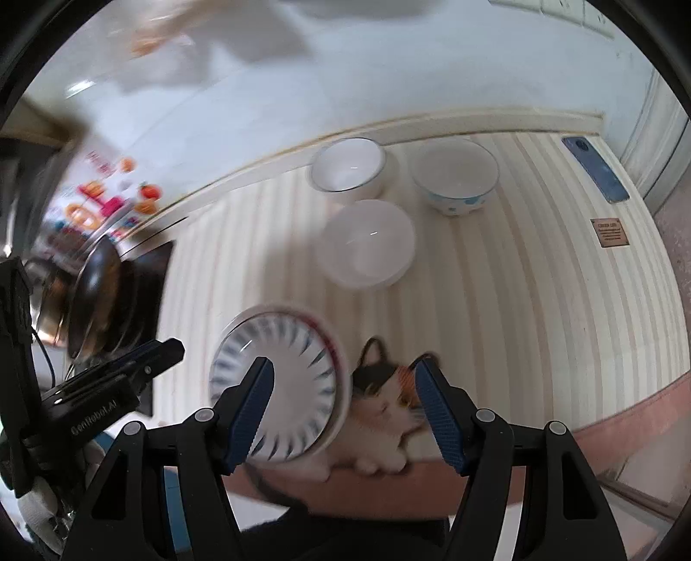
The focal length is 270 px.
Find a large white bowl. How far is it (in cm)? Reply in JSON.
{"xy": [366, 246], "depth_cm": 35.7}
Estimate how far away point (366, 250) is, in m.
0.355
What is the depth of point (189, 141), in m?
0.364
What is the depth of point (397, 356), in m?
0.304
